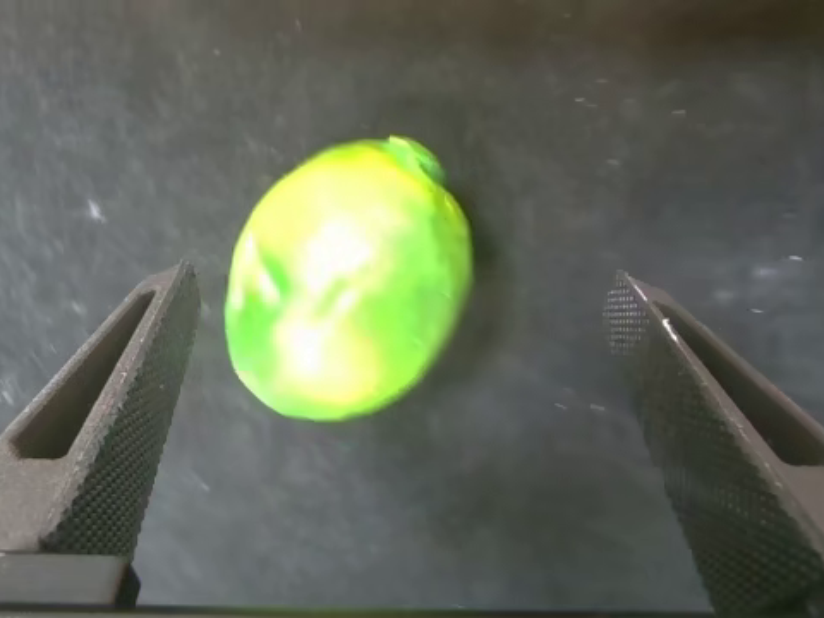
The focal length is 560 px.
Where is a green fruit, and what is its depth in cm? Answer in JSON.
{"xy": [352, 256], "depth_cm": 12.7}
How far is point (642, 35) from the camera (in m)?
0.160
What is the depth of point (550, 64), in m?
0.164
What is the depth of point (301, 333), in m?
0.133
